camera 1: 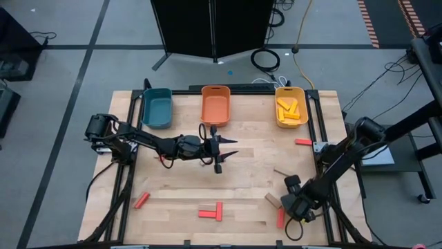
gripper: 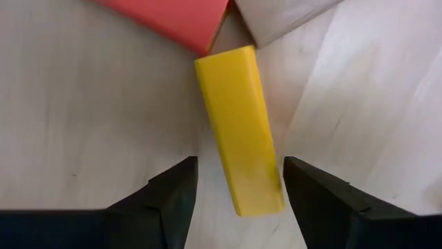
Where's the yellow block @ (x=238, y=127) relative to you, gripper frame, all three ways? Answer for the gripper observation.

0.4 centimeters to the left, 2.4 centimeters up, 1.2 centimeters back

